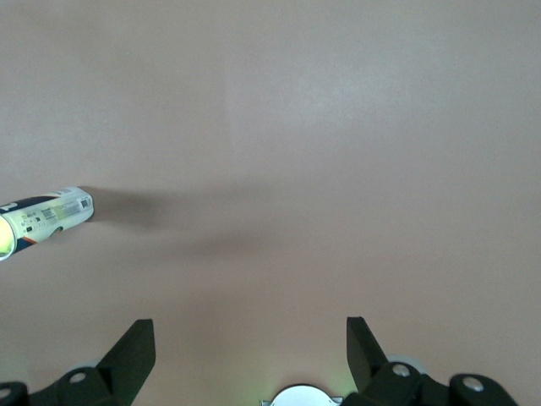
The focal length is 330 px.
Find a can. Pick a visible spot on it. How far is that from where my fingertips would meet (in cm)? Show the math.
Where the fingertips would meet: at (250, 323), depth ~ 16.4 cm
Can: at (50, 216), depth ~ 51.4 cm
Ahead = object depth - fingertip depth = 51.4 - 16.4 = 35.0 cm
Right of the fingertips ~ -34.1 cm
Down from the fingertips ~ -4.1 cm
Straight-line distance = sqrt(ahead**2 + right**2 + down**2) = sqrt(35.0**2 + (-34.1)**2 + (-4.1)**2) = 49.0 cm
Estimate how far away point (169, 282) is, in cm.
67.7
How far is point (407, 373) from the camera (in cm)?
10.1
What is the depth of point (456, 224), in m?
0.637
